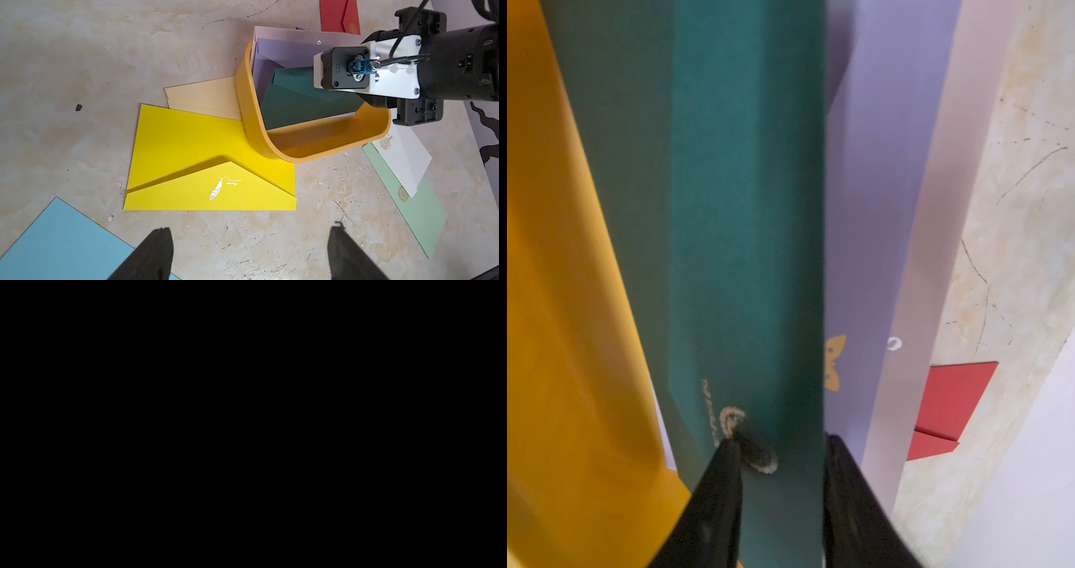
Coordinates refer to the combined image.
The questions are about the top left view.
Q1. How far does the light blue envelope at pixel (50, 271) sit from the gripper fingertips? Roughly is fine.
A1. 229mm

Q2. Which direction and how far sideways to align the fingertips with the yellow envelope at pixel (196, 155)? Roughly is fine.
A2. 60mm to the left

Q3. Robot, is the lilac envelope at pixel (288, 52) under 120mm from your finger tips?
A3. no

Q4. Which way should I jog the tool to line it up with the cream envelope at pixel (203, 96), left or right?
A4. left

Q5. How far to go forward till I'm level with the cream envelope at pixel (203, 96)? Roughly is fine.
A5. 230mm

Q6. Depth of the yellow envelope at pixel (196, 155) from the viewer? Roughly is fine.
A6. 294mm

